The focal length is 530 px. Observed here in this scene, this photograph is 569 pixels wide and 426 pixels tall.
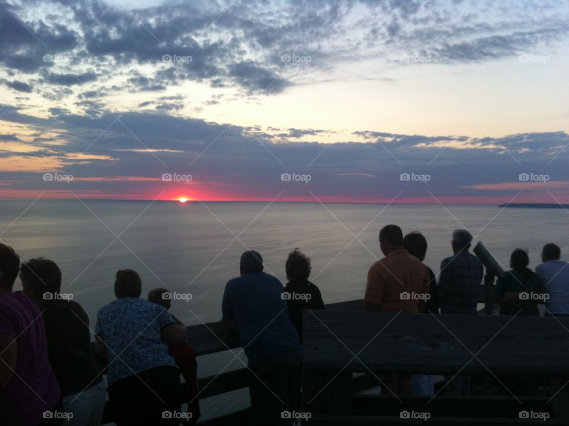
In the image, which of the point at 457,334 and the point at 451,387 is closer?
the point at 457,334

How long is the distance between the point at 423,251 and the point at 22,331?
11.6 ft

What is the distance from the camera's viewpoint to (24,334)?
272cm

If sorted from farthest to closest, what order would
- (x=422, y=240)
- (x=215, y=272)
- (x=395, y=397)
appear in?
(x=215, y=272) > (x=422, y=240) > (x=395, y=397)

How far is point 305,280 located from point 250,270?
570 millimetres

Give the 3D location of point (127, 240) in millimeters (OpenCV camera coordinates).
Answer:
(-17830, 3186, 59937)

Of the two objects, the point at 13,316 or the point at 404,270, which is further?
the point at 404,270

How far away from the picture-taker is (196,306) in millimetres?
25562

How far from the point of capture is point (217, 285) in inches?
1229

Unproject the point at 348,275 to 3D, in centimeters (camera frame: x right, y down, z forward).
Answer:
(428, 418, 3525)

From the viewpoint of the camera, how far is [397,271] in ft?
13.9

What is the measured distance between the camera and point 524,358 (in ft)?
6.00

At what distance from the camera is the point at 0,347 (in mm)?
2551

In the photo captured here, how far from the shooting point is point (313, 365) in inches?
68.7

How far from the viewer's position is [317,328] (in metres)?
1.84

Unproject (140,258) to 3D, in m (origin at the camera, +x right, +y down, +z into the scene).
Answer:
(-11.89, 3.80, 43.62)

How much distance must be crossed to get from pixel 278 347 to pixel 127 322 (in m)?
1.18

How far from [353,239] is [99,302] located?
37367 mm

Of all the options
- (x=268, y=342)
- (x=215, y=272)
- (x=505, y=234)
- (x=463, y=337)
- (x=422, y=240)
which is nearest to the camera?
(x=463, y=337)

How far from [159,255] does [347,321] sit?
4561 cm

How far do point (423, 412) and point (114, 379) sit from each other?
6.80 ft

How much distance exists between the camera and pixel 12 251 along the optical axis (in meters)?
2.95

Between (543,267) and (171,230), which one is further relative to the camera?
(171,230)
